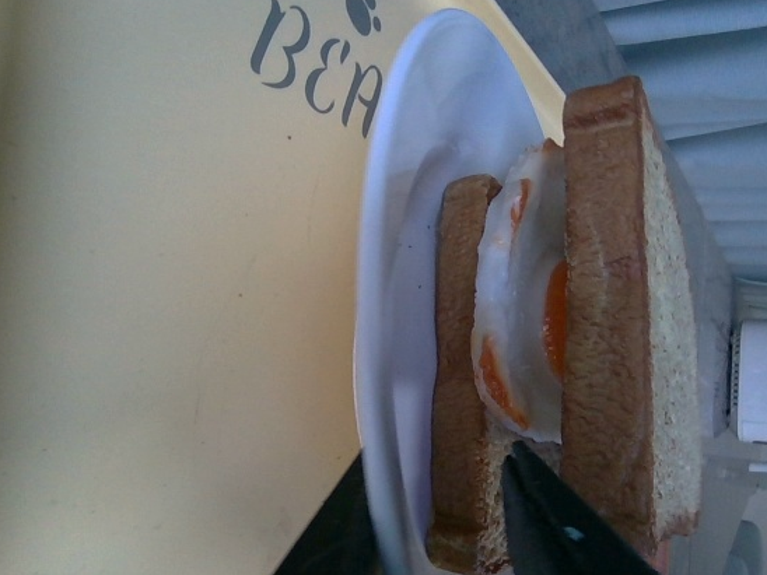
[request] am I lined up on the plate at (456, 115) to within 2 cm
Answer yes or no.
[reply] No.
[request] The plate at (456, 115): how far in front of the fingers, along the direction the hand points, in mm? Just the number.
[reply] 85
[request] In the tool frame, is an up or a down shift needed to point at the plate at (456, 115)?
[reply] up
